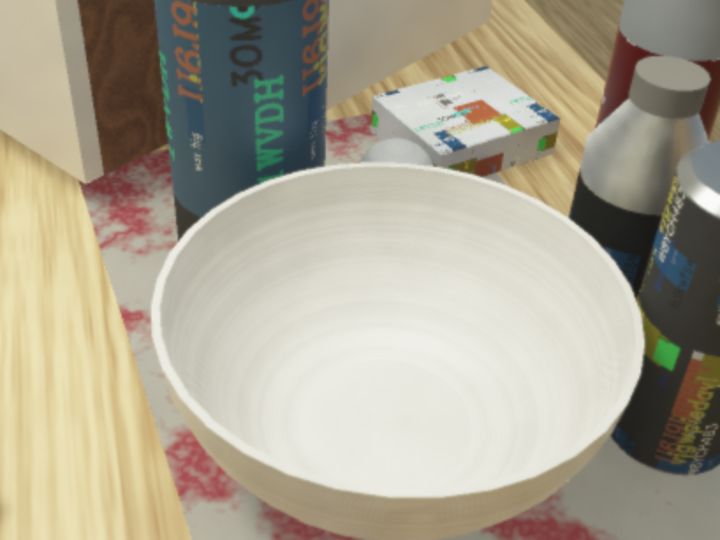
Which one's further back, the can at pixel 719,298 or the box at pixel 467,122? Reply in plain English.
The box is more distant.
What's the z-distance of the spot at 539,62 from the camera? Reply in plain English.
About 67.3 cm.
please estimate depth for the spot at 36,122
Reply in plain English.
Roughly 51.0 cm from the viewpoint.
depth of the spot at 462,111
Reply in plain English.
The spot at 462,111 sits about 56.2 cm away.
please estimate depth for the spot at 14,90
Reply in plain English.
It's 50.9 cm away.
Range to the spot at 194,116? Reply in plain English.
I'd estimate 41.3 cm.
